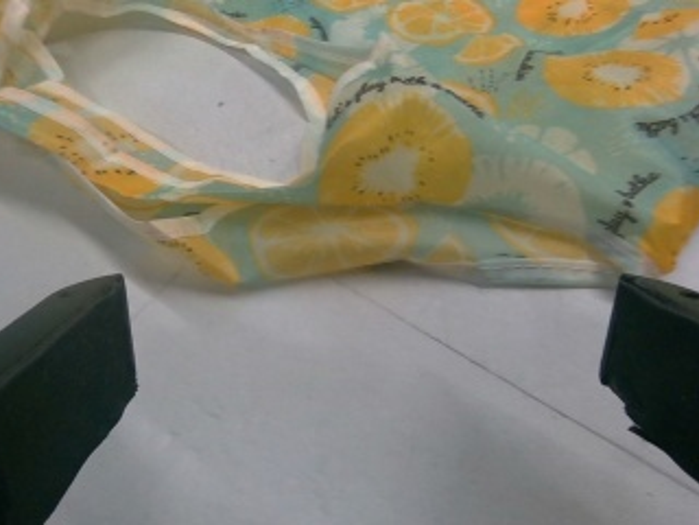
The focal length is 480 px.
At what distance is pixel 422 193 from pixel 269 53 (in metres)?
0.123

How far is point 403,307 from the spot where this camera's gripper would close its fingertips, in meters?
0.038

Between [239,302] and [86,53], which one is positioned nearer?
[239,302]

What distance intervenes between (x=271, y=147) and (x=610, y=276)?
0.128 metres

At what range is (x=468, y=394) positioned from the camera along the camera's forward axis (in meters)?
0.133

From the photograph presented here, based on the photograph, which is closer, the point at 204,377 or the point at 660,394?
the point at 660,394

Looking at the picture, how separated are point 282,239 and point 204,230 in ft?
0.080

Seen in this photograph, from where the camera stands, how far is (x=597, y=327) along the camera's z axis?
0.465 feet

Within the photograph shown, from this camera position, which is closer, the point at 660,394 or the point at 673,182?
the point at 660,394

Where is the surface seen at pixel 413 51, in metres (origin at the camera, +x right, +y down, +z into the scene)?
(0.028, -0.094, 0.213)

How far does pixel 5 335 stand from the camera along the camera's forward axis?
0.212 feet

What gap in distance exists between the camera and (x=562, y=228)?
14.6 centimetres

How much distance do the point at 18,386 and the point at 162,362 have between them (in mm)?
88

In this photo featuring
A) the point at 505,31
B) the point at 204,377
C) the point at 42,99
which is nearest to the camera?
the point at 204,377

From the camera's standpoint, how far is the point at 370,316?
147 millimetres

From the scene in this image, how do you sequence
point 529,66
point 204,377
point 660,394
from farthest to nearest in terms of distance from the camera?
point 529,66, point 204,377, point 660,394

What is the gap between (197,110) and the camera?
8.04 inches

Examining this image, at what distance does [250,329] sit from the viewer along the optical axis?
0.146 metres

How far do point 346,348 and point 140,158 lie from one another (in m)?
0.101

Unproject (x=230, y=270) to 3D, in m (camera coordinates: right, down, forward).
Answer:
(-0.037, 0.002, 0.146)

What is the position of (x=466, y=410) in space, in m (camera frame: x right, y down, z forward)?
(0.031, 0.040, 0.130)

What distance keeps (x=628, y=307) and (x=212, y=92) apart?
0.611 feet

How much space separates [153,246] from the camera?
165 millimetres

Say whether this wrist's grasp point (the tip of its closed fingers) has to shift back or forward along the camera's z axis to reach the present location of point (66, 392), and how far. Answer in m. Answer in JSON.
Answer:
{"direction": "back", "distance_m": 0.046}

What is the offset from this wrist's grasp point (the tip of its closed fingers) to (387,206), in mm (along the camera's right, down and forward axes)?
(10, -26, 38)

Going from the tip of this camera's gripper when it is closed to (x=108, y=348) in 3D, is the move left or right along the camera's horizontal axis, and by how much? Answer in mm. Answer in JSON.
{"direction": "left", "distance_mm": 43}

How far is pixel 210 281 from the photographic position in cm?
15.6
